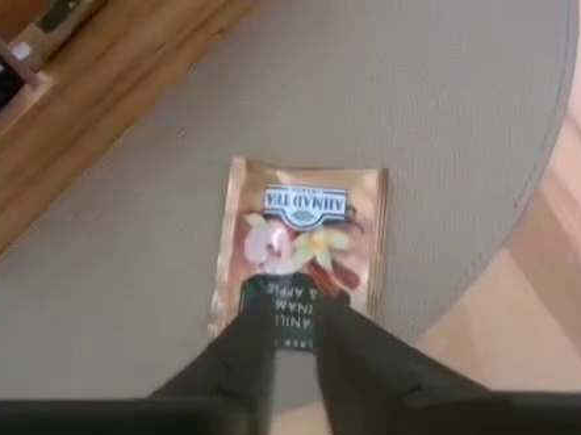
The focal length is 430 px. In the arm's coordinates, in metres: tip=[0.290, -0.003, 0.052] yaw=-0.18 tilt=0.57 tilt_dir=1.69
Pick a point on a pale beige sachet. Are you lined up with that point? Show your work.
Pale beige sachet: at (297, 250)
Going straight down, the gripper lands at: (312, 313)
Gap right in the picture ~ -0.004 m
Gap up in the picture ~ 0.025 m
Picture right, in the arm's axes = (cos(yaw), sin(yaw)) = (cos(-0.18), sin(-0.18)) = (0.984, -0.179)
Picture up, in the arm's axes = (-sin(yaw), cos(yaw)) = (0.179, 0.984)
Move = gap right * picture right + gap up * picture up = -0.004 * (0.984, -0.179) + 0.025 * (0.179, 0.984) = (0.001, 0.025) m
Target = tip + move = (0.290, -0.003) + (0.001, 0.025) = (0.291, 0.022) m
Distance to move = sqrt(0.001**2 + 0.025**2) = 0.025 m
Lined up (within 0.02 m)? 0.025 >= 0.02, so no
